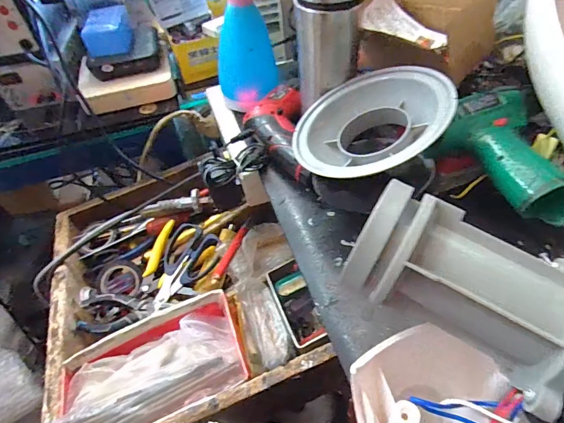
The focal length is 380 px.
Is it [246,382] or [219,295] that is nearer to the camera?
[246,382]

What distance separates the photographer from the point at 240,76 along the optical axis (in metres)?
0.519

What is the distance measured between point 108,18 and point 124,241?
0.340 m

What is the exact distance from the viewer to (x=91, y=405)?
1.422 ft

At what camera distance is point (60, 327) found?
19.85 inches

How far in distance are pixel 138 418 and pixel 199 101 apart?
486mm

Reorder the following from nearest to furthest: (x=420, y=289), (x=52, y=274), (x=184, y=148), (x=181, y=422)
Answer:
(x=420, y=289), (x=181, y=422), (x=52, y=274), (x=184, y=148)

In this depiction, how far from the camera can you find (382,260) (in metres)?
0.188

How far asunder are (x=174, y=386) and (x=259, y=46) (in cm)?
43.2

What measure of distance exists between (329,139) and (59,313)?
0.416 m

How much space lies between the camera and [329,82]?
43.0 cm

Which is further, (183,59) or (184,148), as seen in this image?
(184,148)

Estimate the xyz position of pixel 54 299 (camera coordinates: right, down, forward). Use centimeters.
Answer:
(-30.3, 11.7, 52.6)

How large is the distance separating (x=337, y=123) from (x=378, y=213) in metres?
0.242

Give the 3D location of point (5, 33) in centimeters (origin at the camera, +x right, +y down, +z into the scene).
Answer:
(-38.6, -24.9, 54.6)

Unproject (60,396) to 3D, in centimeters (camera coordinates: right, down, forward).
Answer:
(-25.0, 20.9, 44.5)

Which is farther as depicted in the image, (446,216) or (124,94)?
(124,94)

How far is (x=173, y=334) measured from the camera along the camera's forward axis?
466mm

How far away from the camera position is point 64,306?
1.738 feet

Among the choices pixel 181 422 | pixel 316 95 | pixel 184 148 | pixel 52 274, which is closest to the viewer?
pixel 181 422

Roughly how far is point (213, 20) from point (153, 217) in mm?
323

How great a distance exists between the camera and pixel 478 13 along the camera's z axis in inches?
15.29

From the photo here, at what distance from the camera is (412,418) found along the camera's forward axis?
0.202 meters
